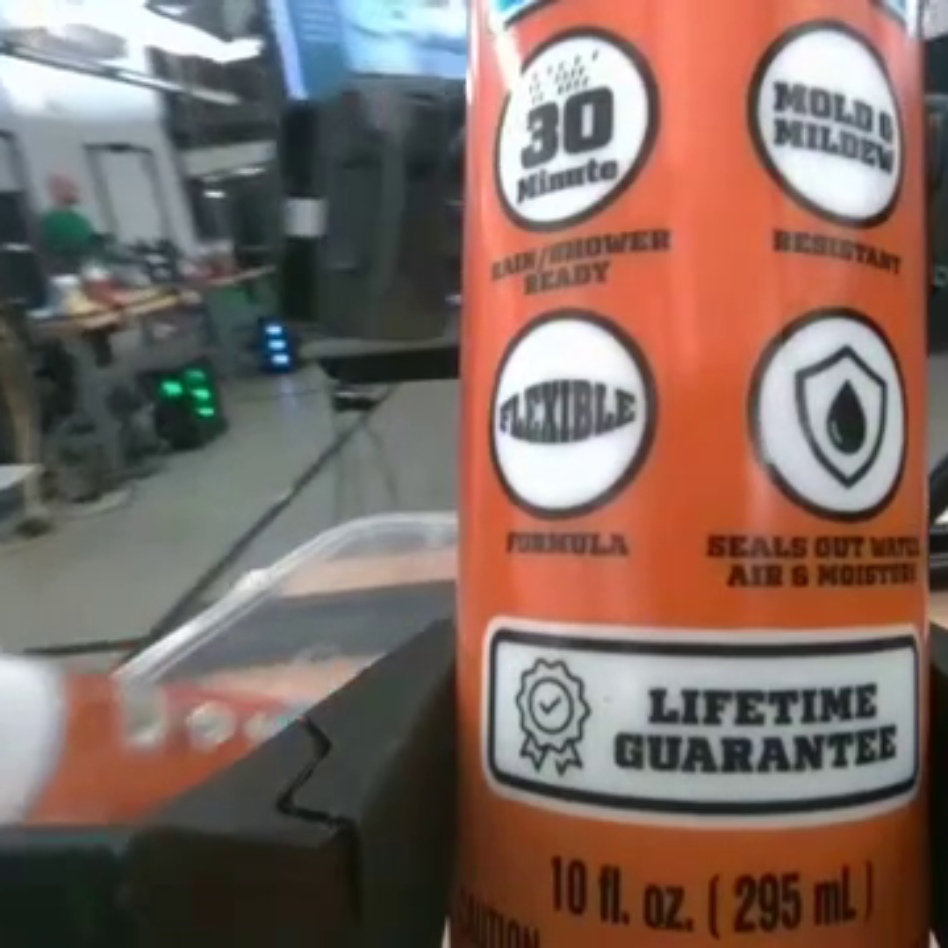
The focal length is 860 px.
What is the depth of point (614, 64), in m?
0.074
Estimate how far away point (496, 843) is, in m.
0.075
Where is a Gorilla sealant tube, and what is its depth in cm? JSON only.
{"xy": [696, 504], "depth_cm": 7.0}
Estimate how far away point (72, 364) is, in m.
4.260
